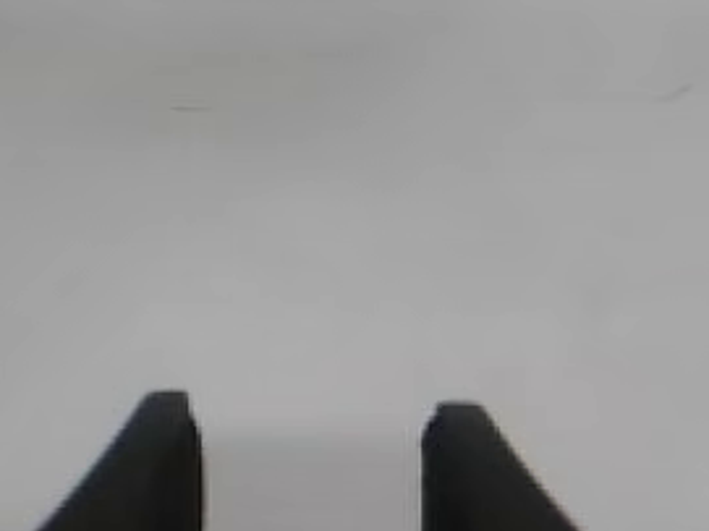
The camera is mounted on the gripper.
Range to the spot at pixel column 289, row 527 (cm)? ~29.9 cm
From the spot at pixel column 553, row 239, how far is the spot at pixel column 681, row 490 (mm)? ~61 mm
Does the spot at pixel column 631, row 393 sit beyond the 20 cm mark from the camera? Yes
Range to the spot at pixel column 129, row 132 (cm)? ~30.7 cm
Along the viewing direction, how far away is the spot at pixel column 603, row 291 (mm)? ~306 mm
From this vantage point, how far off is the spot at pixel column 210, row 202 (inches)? ~12.0 in
